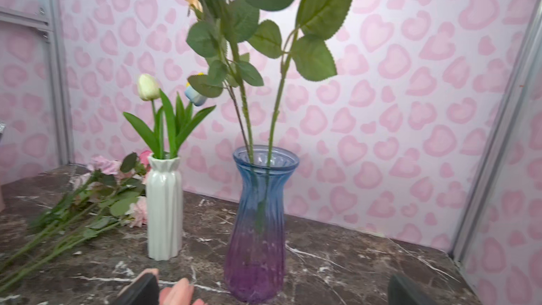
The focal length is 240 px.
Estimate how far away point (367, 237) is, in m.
0.59
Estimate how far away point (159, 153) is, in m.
0.41
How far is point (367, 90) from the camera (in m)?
0.58
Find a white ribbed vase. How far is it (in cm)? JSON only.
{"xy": [165, 181], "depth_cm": 40.0}
